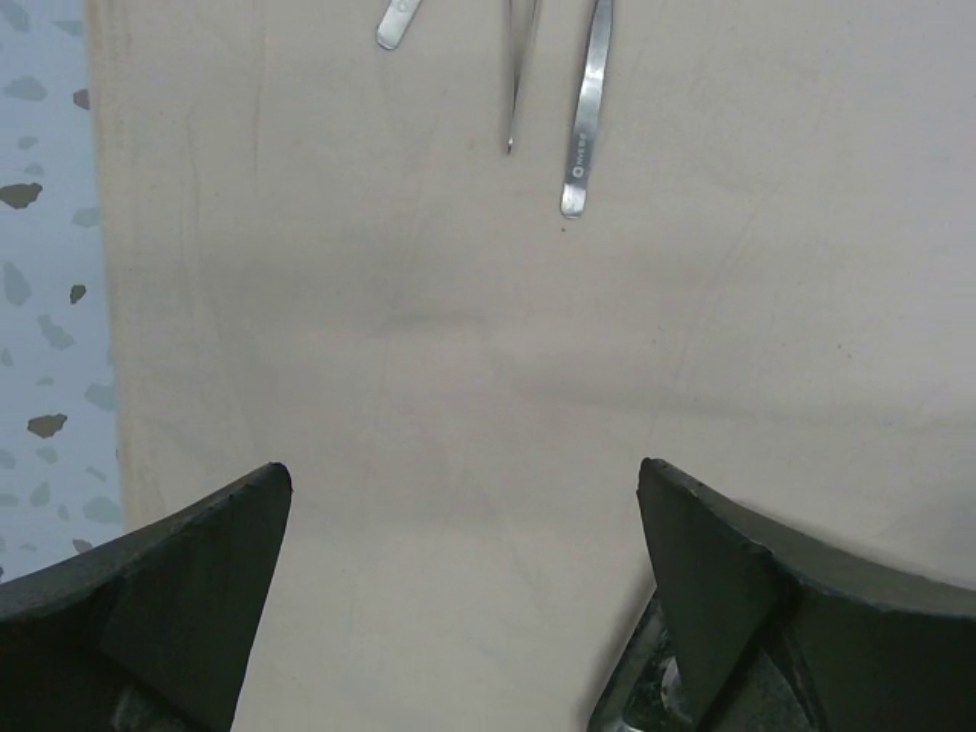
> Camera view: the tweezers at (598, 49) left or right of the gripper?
right
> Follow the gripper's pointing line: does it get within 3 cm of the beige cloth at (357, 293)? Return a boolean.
false
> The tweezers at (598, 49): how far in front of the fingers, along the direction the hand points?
195 mm
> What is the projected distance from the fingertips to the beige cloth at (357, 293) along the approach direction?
131 mm
